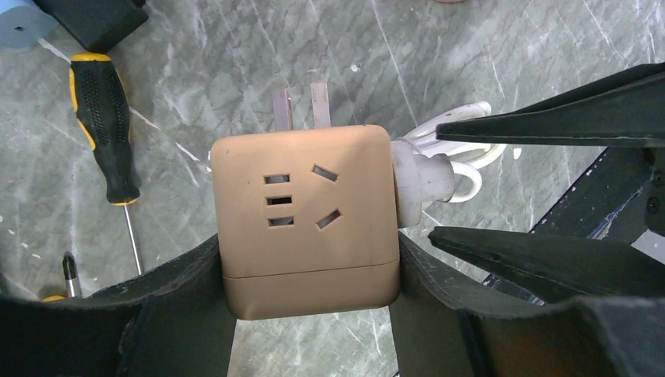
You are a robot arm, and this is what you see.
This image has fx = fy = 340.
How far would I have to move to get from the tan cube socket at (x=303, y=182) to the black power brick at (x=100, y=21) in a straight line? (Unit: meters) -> approx. 0.149 m
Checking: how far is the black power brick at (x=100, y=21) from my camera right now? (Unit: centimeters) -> approx. 16.6 cm
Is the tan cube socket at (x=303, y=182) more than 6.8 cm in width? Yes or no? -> no
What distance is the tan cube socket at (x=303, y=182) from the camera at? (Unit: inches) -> approx. 3.9 in
